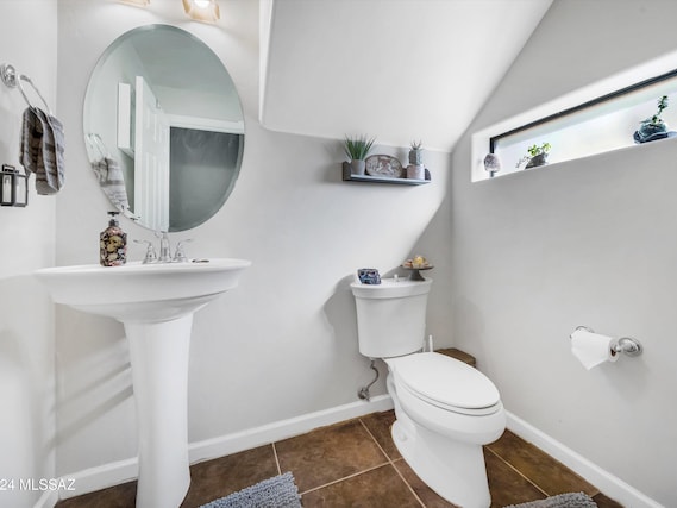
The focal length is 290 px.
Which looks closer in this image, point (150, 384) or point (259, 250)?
point (150, 384)

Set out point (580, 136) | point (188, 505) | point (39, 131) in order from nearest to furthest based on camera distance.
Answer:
point (39, 131) < point (188, 505) < point (580, 136)

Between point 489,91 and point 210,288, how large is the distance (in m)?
1.81

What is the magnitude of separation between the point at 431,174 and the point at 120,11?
5.65 ft

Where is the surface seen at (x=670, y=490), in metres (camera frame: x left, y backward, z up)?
(-1.18, -0.96, -0.84)

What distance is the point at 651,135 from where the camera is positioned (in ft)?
3.45

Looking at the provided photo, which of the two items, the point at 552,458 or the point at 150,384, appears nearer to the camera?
the point at 150,384

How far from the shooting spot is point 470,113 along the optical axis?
1709 millimetres

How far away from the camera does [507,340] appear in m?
1.55

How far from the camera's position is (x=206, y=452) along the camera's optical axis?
141 centimetres

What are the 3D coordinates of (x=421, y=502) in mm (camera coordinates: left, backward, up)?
(-337, -1135, -997)

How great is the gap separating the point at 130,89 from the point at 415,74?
1.35 meters

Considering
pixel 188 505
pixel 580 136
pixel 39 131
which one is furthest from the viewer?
pixel 580 136

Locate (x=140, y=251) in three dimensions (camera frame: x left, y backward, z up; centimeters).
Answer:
(87, -131, 1)

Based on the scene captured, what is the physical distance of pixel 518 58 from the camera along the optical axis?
1.49m

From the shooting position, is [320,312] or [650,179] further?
[320,312]

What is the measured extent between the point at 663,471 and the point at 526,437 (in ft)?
1.74

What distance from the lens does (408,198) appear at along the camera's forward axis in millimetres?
1784

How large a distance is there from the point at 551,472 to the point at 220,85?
93.2 inches

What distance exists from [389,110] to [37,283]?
172cm

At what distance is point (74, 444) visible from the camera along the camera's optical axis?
4.09ft

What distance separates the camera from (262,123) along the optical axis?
146 centimetres

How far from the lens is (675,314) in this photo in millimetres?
958
